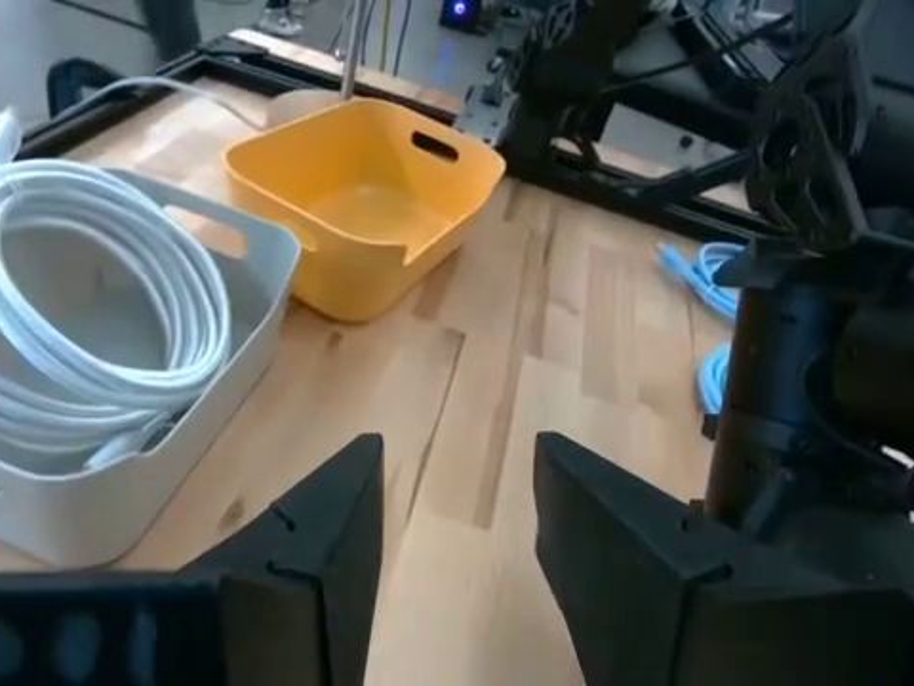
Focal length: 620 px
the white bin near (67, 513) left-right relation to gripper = left
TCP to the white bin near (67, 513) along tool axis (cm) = 10.0
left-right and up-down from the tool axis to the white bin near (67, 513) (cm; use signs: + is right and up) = (-13.9, -8.3)
